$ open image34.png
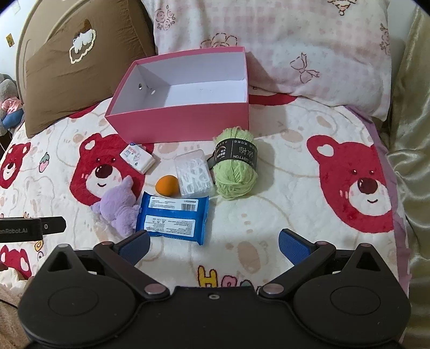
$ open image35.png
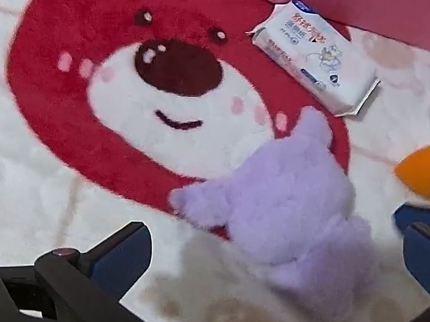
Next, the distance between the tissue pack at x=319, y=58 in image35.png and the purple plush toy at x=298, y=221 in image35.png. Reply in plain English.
About 0.114 m.
